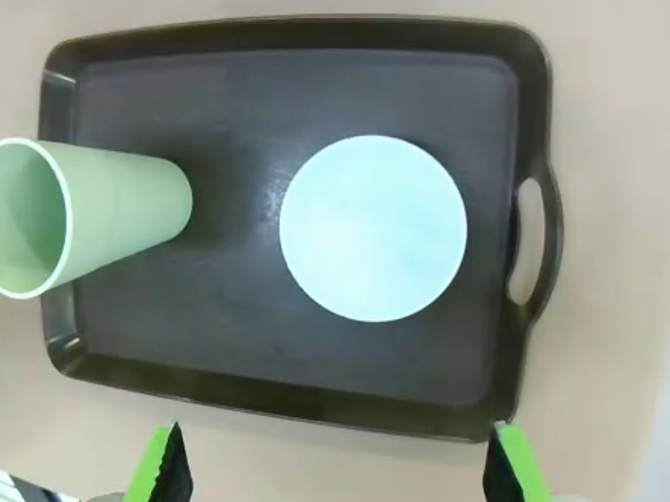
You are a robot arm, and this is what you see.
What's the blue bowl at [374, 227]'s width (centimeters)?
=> For the blue bowl at [374, 227], the width is 11.3 centimeters.
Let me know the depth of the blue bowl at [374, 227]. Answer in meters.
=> Along the camera's viewing axis, the blue bowl at [374, 227] is 0.328 meters out.
